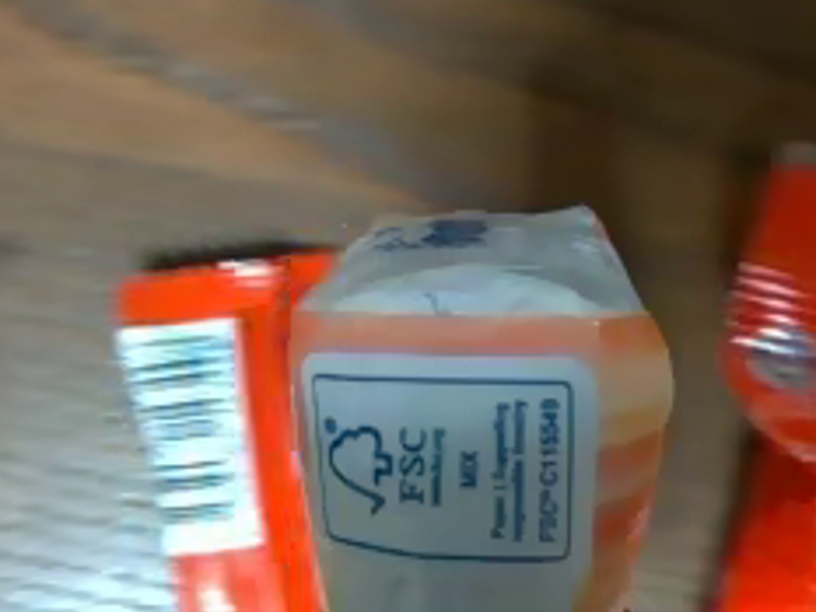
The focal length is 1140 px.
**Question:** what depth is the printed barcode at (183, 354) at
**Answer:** 6.4 inches

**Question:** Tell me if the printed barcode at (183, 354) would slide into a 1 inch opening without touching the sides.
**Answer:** yes

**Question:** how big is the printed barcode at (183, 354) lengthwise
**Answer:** 1.2 inches

